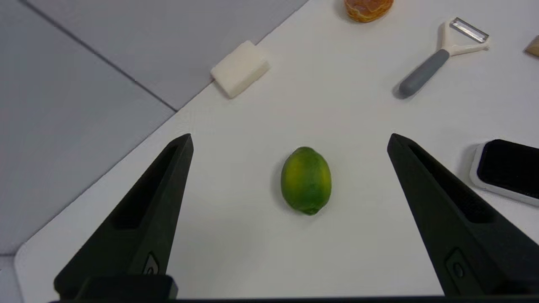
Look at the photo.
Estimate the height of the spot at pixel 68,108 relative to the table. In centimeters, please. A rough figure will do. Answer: Relative to the table, the height of the spot at pixel 68,108 is 14cm.
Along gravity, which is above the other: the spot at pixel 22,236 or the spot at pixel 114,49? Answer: Of the spot at pixel 22,236 and the spot at pixel 114,49, the spot at pixel 114,49 is higher.
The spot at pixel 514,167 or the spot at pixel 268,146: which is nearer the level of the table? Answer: The one that's lower is the spot at pixel 268,146.
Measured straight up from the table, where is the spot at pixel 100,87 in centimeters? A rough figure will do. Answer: Measured up from the table, the spot at pixel 100,87 is at 13cm.
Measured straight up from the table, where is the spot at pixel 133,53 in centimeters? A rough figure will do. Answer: The spot at pixel 133,53 is 14cm above the table.
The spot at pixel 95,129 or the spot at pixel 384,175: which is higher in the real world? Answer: The one that's higher is the spot at pixel 95,129.
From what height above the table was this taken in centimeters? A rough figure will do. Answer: The camera is 39cm above the table.
